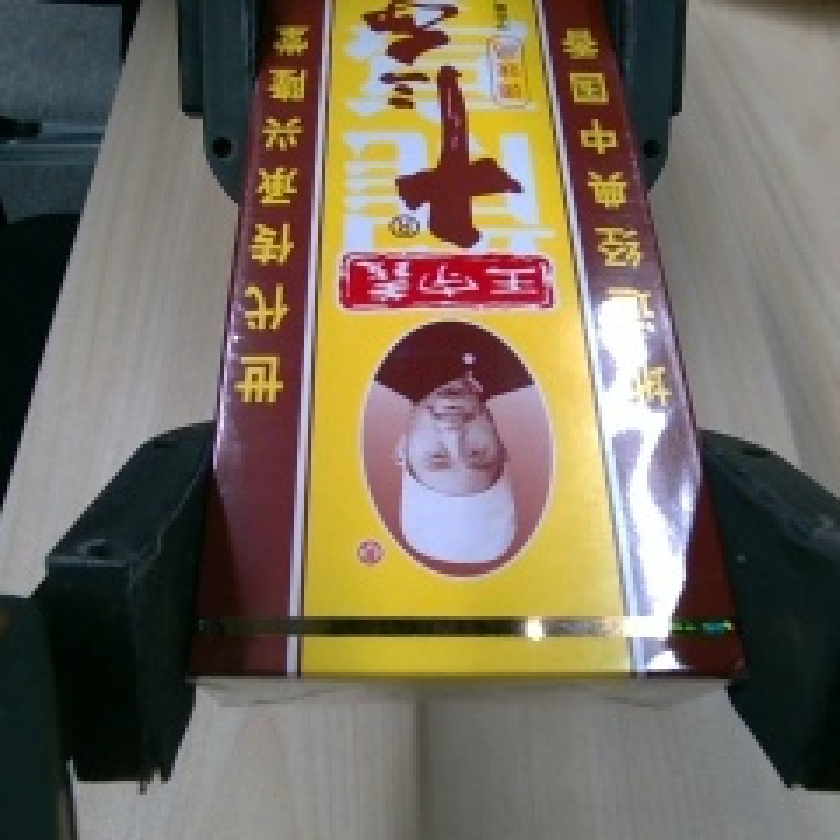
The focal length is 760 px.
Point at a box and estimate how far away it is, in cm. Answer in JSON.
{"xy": [463, 526], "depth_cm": 7.9}
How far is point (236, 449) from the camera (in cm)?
8.3
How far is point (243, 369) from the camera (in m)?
0.09
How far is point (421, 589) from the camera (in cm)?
7.6
